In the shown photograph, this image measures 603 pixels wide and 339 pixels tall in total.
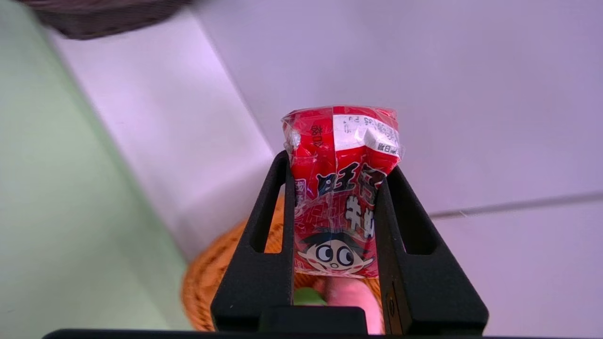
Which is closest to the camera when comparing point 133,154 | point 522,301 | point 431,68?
point 431,68

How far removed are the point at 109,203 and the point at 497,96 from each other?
0.33 m

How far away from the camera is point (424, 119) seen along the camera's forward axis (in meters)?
0.25

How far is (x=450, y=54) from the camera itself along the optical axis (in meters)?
0.21

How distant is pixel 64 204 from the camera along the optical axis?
26.3 cm

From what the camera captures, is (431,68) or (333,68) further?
(333,68)

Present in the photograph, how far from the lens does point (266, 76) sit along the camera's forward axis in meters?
0.35

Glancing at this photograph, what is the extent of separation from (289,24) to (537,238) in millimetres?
278

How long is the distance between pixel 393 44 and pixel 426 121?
2.59 inches

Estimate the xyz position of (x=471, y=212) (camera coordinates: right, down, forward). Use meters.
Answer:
(0.141, 0.034, 0.255)

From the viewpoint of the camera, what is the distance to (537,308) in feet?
0.84

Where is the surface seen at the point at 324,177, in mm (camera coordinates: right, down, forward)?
(7, 2, 102)

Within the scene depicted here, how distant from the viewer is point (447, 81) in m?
0.22

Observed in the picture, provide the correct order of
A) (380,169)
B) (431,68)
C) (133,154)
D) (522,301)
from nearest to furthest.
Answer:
(380,169) < (431,68) < (522,301) < (133,154)

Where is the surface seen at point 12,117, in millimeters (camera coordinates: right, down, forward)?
(-247, -45, 256)

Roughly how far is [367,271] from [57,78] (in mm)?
325

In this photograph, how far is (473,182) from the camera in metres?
0.24

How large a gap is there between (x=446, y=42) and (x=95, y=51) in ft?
1.08

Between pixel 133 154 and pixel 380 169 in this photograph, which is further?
pixel 133 154

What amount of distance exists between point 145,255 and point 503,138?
318 mm

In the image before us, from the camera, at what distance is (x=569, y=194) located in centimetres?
20.2

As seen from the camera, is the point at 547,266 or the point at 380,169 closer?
the point at 380,169

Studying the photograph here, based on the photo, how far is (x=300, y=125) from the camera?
101mm
